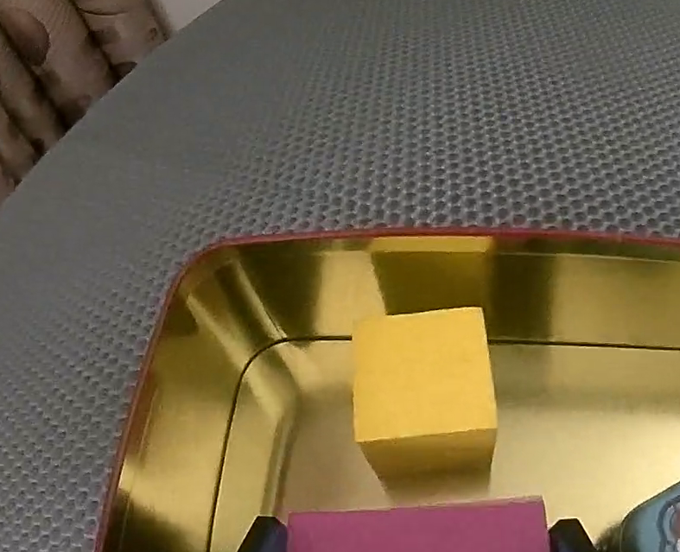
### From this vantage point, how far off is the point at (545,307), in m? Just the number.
0.131

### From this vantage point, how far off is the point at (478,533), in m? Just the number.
0.101

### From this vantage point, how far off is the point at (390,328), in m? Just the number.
0.121

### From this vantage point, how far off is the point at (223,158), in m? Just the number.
0.248

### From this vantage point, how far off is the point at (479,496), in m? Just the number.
0.126

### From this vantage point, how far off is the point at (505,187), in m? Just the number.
0.196

